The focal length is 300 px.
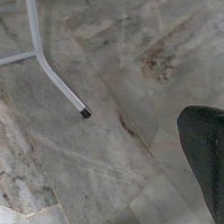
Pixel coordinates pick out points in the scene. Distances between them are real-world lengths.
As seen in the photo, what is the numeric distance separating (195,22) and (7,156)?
3.037 feet

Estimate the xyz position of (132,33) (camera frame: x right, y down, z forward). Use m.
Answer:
(0.074, -0.293, 1.120)

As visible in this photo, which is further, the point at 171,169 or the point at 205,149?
the point at 171,169

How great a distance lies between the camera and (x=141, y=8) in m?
1.225

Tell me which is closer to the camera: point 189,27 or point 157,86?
point 157,86

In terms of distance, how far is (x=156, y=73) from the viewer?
1037 mm

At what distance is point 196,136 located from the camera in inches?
3.79

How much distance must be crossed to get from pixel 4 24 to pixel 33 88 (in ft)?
0.955

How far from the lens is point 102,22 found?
43.83 inches

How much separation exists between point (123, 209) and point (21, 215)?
0.248 m

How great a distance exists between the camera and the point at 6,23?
99.3cm

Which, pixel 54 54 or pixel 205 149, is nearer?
pixel 205 149

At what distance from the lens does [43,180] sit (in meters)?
0.746

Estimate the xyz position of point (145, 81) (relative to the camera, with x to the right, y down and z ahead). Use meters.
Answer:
(0.107, -0.102, 1.004)

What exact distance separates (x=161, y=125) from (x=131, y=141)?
114mm

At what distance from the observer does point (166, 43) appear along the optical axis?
1138mm

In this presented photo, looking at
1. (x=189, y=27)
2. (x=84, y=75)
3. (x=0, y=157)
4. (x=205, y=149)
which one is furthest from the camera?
(x=189, y=27)

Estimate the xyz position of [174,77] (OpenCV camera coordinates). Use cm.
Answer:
(21.0, -12.0, 105.1)

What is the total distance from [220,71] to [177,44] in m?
0.177

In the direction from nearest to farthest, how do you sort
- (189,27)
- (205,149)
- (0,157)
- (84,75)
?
(205,149) < (0,157) < (84,75) < (189,27)

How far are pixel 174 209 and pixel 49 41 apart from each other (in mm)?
638

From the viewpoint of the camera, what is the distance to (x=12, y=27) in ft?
3.248

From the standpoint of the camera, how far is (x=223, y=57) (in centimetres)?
118.1
